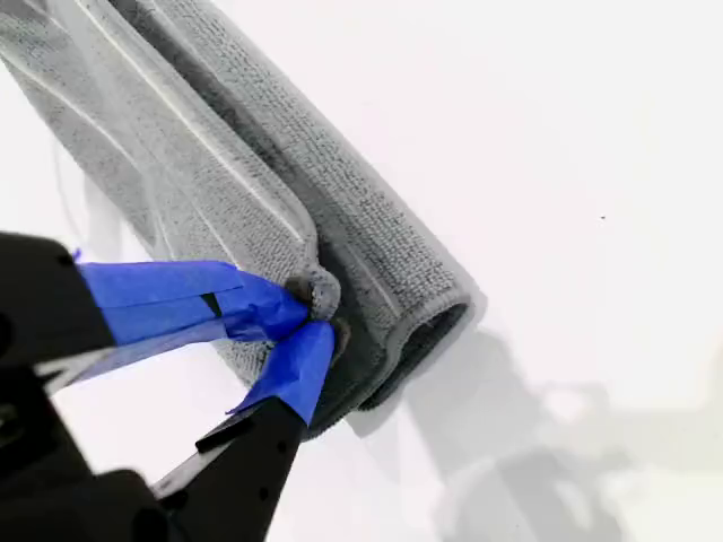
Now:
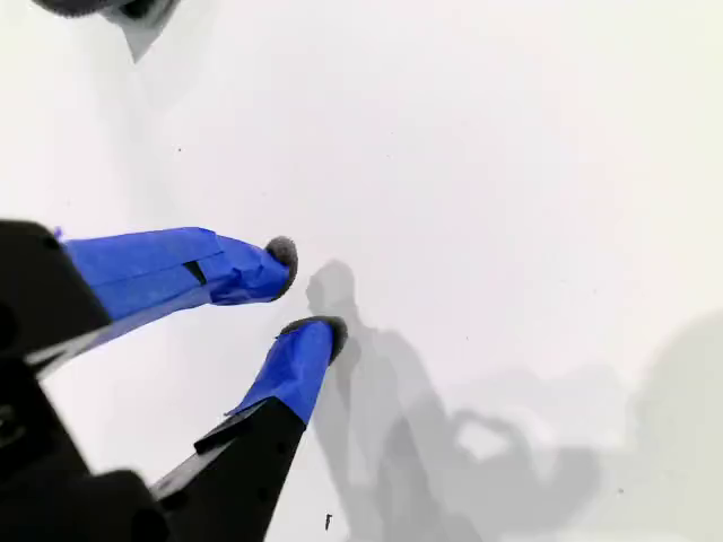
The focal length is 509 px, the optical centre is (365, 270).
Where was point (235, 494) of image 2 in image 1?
on the gripper
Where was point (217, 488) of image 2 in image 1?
on the gripper
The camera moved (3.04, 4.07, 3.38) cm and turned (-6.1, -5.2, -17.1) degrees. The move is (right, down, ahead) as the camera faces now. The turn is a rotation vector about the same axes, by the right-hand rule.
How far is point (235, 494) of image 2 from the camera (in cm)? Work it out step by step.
In image 1: it moves with the camera, so can't triangulate
Estimated depth: about 8.0 cm
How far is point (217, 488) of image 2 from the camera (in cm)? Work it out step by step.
In image 1: it moves with the camera, so can't triangulate
Estimated depth: about 7.8 cm
